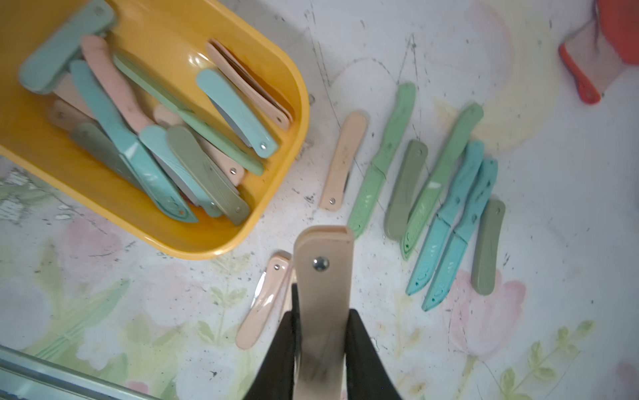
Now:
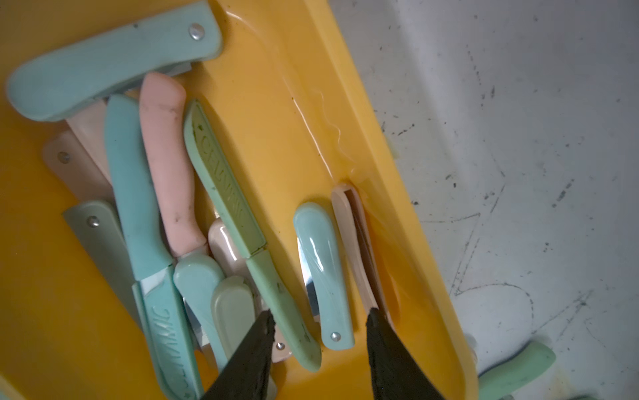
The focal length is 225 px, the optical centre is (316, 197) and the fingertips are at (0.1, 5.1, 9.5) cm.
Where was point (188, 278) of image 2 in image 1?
[149, 136]
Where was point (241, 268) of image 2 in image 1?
[179, 122]
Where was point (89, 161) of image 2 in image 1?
[74, 110]
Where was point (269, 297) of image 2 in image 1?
[202, 129]
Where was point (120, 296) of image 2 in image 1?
[116, 170]
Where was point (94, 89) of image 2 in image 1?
[59, 62]
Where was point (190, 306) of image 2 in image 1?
[158, 155]
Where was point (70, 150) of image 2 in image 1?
[62, 109]
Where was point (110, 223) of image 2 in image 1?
[95, 130]
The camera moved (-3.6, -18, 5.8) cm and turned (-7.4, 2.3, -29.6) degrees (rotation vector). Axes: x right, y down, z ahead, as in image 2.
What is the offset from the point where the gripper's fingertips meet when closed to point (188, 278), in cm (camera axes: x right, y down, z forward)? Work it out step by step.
Same point in image 1: (149, 136)
Lens distortion: small
Corrected for the turn = (149, 136) rotated by (7.4, -2.3, 29.6) degrees = (188, 16)
Shift in y = 16 − 278 = -262 px
Pixels from centre = 16 − 197 = -181 px
Depth = (focal length × move down − pixels from centre × move ahead) ÷ shift = (225 × (-18) − (-181) × 5.8) ÷ (-262) = (-4050 − (-1049.8)) ÷ (-262) = -3000.2 ÷ (-262) = 11.5 cm
Right of the camera ≈ -6.6 cm
Down from the camera ≈ 3.9 cm
Offset = (right, down, depth) − fingertips = (-6.6, 3.9, 11.5) − (0.1, 5.1, 9.5) = (-6.7, -1.2, 2.0) cm
Between the fingers? no
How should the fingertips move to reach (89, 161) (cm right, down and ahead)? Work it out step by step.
Same point in image 1: (74, 110)
Lens distortion: small
Corrected for the turn = (74, 110) rotated by (7.4, -2.3, 29.6) degrees = (123, -60)
Shift in y = -60 − 161 = -221 px
Pixels from centre = -60 − 197 = -257 px
Depth = (focal length × move down − pixels from centre × move ahead) ÷ shift = (225 × (-18) − (-257) × 5.8) ÷ (-221) = (-4050 − (-1490.6)) ÷ (-221) = -2559.4 ÷ (-221) = 11.6 cm
Right of the camera ≈ -11.8 cm
Down from the camera ≈ -1.7 cm
Offset = (right, down, depth) − fingertips = (-11.8, -1.7, 11.6) − (0.1, 5.1, 9.5) = (-11.9, -6.8, 2.1) cm
Between the fingers? no
